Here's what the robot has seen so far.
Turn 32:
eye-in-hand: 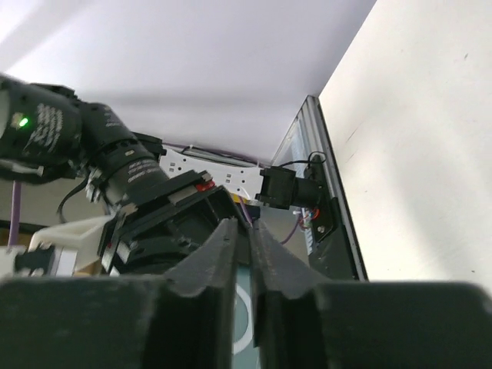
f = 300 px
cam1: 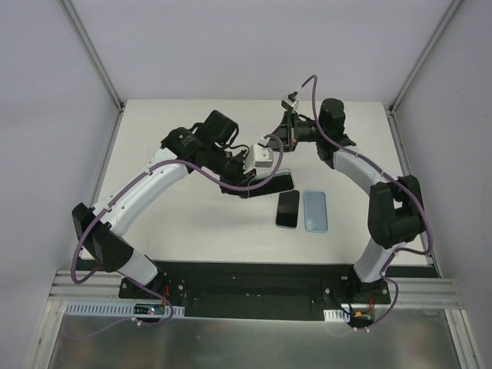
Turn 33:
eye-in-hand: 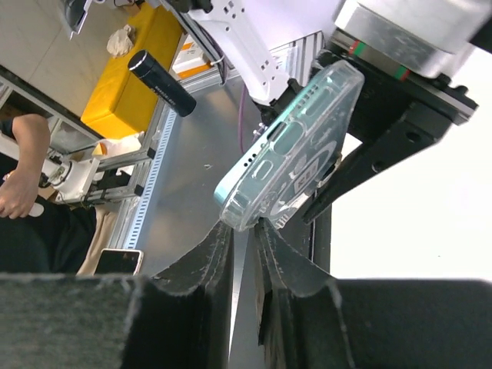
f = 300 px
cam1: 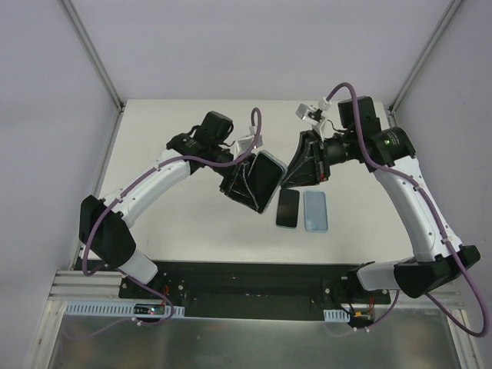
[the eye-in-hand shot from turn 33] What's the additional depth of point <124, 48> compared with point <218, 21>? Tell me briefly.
Depth difference is 184.0 cm.

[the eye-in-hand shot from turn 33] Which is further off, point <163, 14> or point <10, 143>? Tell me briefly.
I'd go with point <163, 14>.

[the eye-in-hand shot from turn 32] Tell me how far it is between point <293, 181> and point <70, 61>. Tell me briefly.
Just about 61.9 cm.

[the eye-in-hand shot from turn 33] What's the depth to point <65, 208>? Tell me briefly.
The depth is 89.4 cm.

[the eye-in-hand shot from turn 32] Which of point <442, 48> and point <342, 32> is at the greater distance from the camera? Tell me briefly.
Point <342, 32> is further away.

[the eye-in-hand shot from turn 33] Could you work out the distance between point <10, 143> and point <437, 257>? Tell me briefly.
About 98.4 cm, straight-line.

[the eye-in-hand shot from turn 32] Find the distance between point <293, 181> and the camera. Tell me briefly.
Point <293, 181> sits about 59.6 cm away.

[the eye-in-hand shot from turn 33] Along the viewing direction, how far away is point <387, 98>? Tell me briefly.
Estimated at 15.1 cm.

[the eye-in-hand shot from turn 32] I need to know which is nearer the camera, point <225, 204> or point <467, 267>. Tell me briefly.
Point <225, 204> is nearer the lens.

